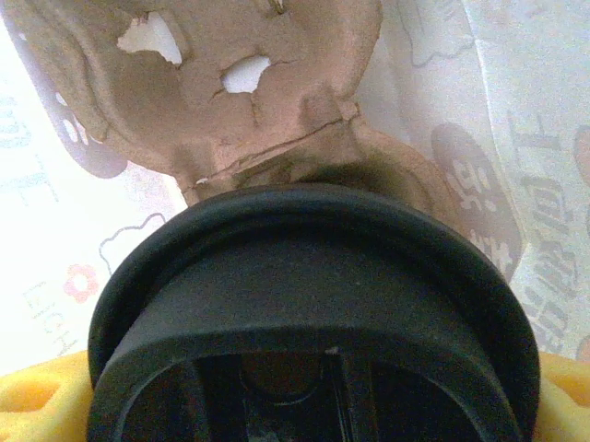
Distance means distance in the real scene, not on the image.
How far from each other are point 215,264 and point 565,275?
0.17 m

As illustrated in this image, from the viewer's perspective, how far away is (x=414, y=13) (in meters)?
0.14

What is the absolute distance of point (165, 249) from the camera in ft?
0.20

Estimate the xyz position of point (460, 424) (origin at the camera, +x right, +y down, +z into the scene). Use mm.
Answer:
(29, 35, 63)

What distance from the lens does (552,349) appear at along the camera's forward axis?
174 mm

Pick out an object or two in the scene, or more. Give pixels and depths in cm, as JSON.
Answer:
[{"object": "brown moulded-pulp cup carrier", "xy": [230, 83], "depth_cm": 15.1}]

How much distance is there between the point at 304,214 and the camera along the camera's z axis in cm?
6.0

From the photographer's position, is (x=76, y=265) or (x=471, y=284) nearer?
(x=471, y=284)

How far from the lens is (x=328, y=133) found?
0.12 meters

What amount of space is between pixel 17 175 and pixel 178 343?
178 millimetres

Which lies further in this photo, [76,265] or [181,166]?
[76,265]

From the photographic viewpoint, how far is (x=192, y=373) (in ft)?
0.21

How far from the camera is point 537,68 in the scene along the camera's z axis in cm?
14.1

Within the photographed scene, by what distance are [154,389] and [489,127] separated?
5.98 inches

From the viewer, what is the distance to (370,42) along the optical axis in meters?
0.12

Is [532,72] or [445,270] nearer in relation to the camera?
[445,270]

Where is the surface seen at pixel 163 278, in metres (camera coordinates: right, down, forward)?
(-0.024, 0.010, 0.065)

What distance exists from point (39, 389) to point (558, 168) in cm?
18.8
